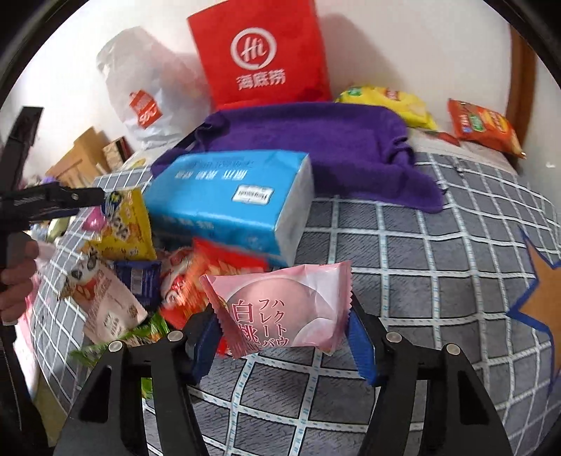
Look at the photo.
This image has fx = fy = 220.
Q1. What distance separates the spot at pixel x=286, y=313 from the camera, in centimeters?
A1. That's 8.9cm.

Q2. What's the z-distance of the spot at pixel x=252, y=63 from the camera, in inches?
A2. Close to 11.3in.

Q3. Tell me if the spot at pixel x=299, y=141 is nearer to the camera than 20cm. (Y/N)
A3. N

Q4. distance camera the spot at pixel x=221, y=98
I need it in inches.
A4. I'd say 14.1in.

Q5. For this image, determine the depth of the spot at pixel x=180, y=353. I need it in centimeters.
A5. It's about 6.6cm away.

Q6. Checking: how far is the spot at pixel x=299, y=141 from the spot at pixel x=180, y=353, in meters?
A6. I get 0.295m.

